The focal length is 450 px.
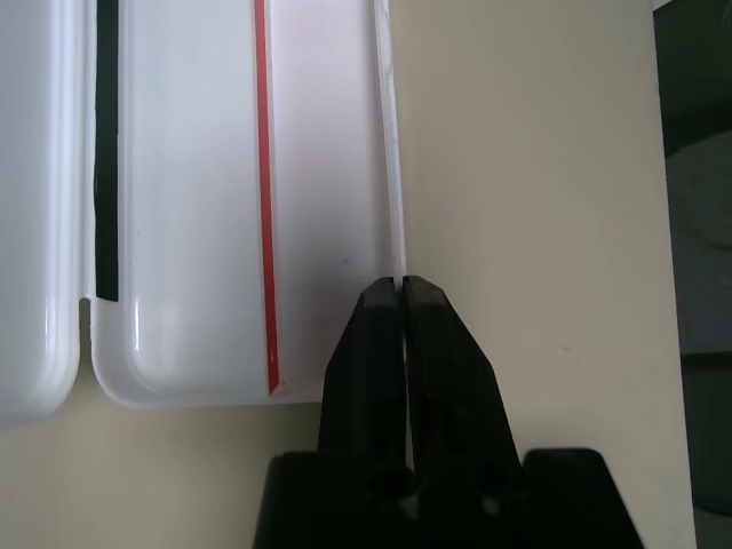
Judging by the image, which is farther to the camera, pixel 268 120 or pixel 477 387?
pixel 268 120

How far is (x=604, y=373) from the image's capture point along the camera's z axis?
0.132 metres

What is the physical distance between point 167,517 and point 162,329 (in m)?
0.059

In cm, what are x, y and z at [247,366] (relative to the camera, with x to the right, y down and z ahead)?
(-3.5, 2.7, 13.4)

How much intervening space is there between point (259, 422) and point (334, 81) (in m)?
0.110

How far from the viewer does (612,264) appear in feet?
0.442

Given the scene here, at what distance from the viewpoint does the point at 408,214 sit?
14.1 centimetres

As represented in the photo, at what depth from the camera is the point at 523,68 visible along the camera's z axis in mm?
143

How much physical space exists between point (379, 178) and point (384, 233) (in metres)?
0.018

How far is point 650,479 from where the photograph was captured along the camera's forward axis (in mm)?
128

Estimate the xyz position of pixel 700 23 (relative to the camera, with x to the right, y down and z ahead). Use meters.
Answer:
(0.214, -0.162, 0.287)

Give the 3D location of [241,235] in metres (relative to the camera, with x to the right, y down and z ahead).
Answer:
(-0.038, -0.013, 0.137)

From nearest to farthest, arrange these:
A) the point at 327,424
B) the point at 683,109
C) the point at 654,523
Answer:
the point at 327,424 → the point at 654,523 → the point at 683,109

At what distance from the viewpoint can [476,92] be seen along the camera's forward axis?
0.472ft

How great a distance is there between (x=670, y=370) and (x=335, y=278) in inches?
4.02

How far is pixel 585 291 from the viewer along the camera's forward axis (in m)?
0.135

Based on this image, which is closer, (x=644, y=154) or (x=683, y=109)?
(x=644, y=154)

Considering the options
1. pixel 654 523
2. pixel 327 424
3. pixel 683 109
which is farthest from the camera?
pixel 683 109

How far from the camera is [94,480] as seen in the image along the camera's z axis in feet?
0.460

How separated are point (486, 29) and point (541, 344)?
10.2 centimetres

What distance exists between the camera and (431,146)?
0.470ft

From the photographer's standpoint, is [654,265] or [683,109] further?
[683,109]
